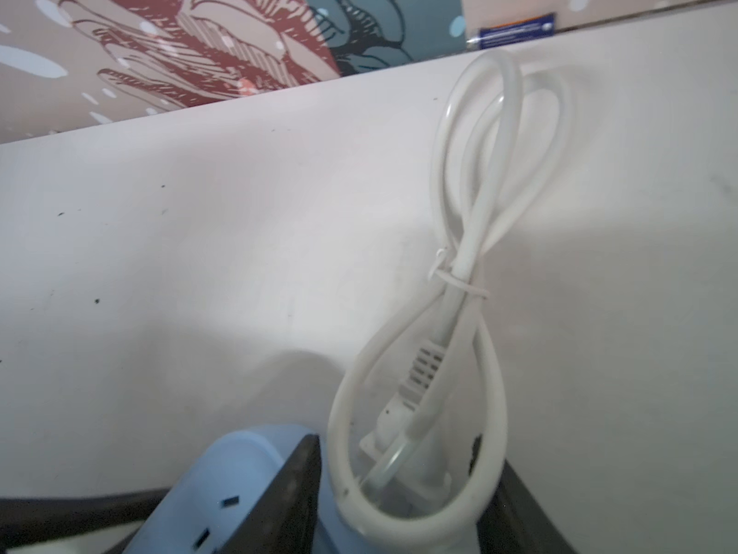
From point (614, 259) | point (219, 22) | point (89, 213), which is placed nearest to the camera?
point (614, 259)

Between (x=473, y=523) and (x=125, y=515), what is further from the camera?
(x=125, y=515)

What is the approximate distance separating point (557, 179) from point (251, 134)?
0.182 metres

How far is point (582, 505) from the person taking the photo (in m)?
0.089

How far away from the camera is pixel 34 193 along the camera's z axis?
32.2cm

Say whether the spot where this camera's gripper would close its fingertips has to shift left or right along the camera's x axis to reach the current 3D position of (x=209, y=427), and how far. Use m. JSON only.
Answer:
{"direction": "left", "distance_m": 0.083}

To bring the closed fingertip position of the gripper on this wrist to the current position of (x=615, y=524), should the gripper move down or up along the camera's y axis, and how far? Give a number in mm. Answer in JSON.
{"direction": "down", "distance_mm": 18}

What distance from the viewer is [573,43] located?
0.128m

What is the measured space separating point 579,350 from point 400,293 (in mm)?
69

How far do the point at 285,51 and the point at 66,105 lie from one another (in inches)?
10.59

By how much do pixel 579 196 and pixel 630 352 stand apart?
0.055 metres

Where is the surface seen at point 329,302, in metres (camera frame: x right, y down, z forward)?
(-0.018, 0.011, 0.147)

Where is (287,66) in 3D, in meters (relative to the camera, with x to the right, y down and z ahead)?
(-0.057, -0.141, 0.226)

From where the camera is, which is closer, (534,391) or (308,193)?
(534,391)

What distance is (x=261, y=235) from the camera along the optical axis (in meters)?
0.178

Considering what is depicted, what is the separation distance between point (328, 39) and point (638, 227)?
201mm

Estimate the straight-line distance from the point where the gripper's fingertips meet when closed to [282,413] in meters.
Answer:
0.066

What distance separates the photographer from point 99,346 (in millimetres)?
212

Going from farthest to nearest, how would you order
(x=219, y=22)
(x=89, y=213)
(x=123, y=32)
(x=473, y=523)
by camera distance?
(x=89, y=213) > (x=123, y=32) > (x=219, y=22) > (x=473, y=523)

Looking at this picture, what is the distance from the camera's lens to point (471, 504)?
0.227 ft

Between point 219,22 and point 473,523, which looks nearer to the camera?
point 473,523

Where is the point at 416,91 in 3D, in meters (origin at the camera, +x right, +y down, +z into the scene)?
(0.025, -0.091, 0.159)

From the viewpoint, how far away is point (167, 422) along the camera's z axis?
0.170 metres

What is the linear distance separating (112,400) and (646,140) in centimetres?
28.7

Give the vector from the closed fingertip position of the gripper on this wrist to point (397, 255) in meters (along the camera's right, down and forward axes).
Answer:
(0.006, -0.058, 0.044)

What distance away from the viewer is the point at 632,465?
3.39 inches

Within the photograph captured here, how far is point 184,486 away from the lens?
0.377 feet
